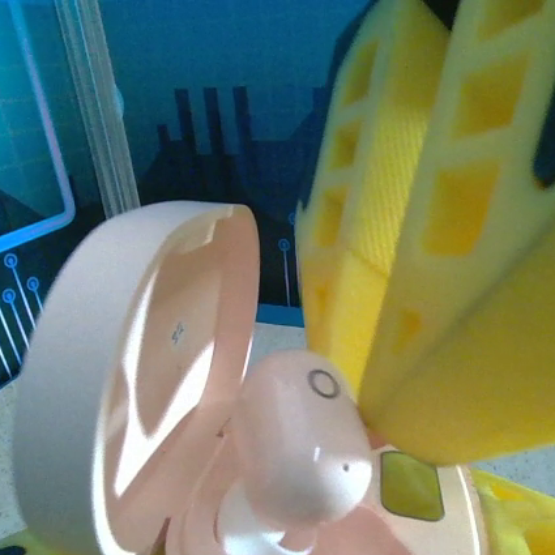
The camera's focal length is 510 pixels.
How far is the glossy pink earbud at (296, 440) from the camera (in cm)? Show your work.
Physical size ≈ 2.3 cm
Opposite edges: (269, 357), (324, 523)
Size in pixels = sqrt((324 - 269)^2 + (523 - 357)^2) = 175 px
Distance from the camera = focal length * physical size / size in pixels = 510 * 2.3 / 175 = 6.7 cm
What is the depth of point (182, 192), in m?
0.731
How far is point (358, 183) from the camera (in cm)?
7.3
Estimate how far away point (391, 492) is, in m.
0.074
